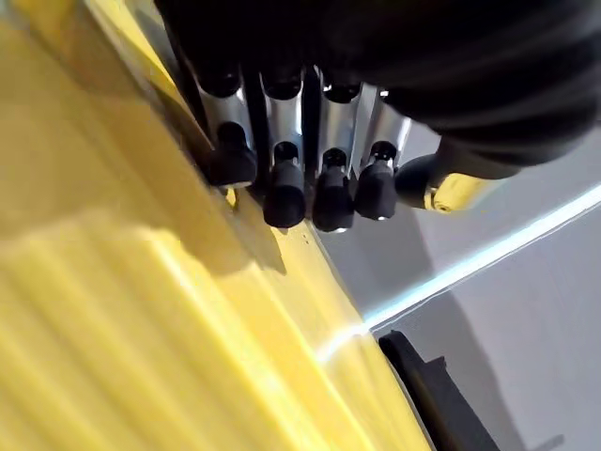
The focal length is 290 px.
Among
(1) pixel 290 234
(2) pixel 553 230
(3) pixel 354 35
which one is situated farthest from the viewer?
(2) pixel 553 230

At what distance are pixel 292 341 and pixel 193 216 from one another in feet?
0.125

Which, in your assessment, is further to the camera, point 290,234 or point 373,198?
point 290,234

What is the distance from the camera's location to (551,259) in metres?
0.708

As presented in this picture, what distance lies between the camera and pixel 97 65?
3.03 inches

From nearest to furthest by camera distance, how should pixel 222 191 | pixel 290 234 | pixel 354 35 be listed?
pixel 354 35 < pixel 222 191 < pixel 290 234

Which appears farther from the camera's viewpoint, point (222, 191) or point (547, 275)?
point (547, 275)

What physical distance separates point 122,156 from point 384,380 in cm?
15.2

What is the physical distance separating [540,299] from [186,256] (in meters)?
0.907

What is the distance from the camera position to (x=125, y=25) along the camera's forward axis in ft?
0.313

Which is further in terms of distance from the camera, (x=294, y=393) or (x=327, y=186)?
(x=327, y=186)

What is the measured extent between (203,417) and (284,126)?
8.4 cm

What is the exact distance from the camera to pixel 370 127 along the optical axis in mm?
105

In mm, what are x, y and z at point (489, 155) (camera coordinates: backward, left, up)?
(-75, -46, 22)

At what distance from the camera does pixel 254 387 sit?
0.060m

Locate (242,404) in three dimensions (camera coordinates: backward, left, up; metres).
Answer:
(-0.059, 0.013, -0.033)

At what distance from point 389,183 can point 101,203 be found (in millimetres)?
83

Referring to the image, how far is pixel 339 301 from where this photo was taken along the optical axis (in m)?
0.210

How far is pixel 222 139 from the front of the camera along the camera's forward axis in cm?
9.4

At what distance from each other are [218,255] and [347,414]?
6.1 cm

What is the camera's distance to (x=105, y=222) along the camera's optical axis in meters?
0.062

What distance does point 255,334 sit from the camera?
0.214ft

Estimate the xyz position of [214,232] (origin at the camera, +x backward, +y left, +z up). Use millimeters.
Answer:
(-71, 22, 2)
